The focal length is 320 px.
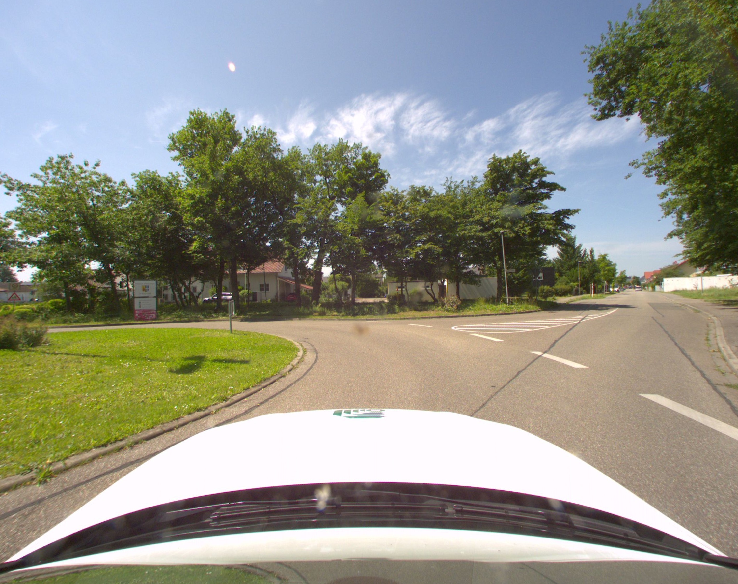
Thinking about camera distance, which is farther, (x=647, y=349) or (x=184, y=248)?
(x=184, y=248)

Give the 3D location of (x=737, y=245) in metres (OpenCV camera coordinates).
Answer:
(18.26, -2.28, 16.71)

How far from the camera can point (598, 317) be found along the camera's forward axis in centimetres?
1539

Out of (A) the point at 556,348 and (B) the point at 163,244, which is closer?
(A) the point at 556,348

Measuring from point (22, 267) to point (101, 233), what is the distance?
562cm

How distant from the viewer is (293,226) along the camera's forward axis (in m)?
22.9

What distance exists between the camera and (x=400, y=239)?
72.1 feet

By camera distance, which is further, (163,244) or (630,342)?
(163,244)

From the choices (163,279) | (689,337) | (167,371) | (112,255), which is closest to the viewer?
(167,371)

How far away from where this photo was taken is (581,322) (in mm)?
13298

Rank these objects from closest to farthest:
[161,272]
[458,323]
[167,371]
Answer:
[167,371], [458,323], [161,272]

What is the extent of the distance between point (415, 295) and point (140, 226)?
25.9 meters

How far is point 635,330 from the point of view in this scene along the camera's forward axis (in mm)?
10891

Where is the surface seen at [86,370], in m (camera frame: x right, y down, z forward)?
(-4.97, 1.36, 5.39)

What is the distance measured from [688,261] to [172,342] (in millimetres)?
28177

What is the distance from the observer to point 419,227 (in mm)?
22682

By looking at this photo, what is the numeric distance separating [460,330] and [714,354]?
5.93 metres

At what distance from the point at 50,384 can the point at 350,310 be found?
605 inches

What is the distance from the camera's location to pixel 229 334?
34.8 feet

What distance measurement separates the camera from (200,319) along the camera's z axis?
19888 millimetres

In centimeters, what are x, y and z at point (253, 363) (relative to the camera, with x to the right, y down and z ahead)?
(-224, 135, 607)

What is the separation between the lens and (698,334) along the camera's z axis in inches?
398

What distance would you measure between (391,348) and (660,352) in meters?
6.02
